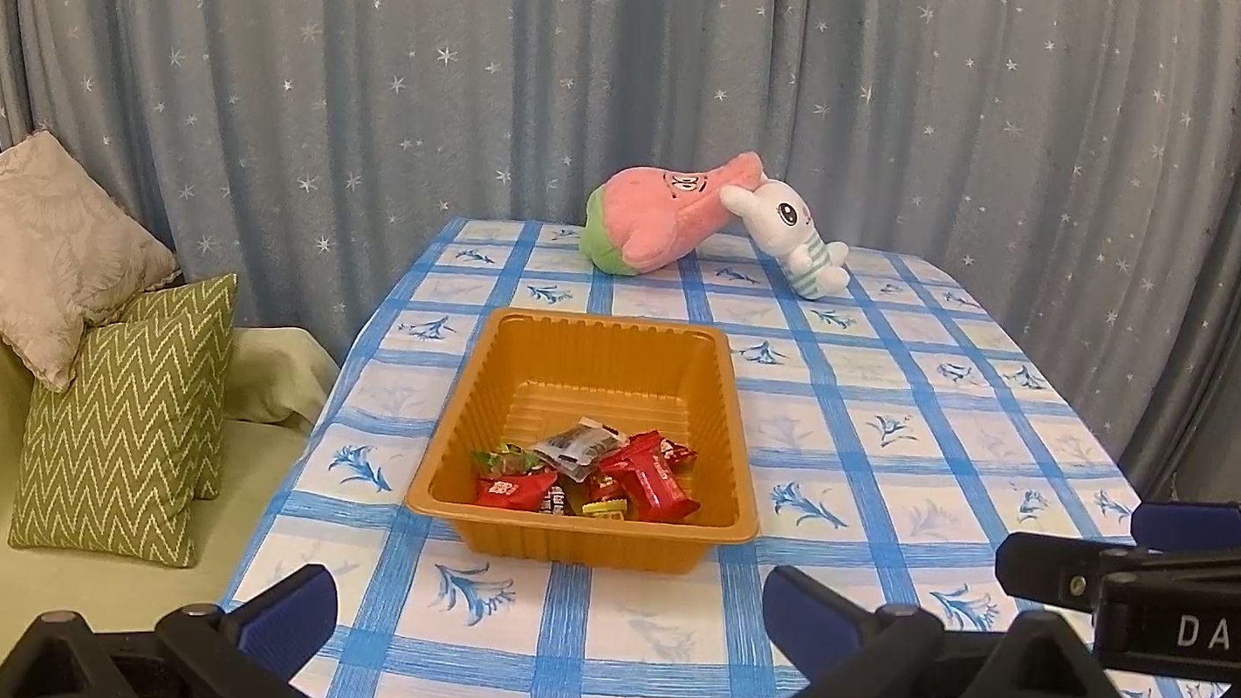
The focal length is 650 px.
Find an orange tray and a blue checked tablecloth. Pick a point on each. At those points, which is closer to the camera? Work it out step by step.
Orange tray: pixel (482, 393), depth: about 50.8 cm
Blue checked tablecloth: pixel (874, 420), depth: about 56.8 cm
Depths: 50.8 < 56.8
Closer: orange tray
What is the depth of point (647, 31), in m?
0.89
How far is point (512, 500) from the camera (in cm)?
42.7
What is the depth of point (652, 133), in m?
1.00
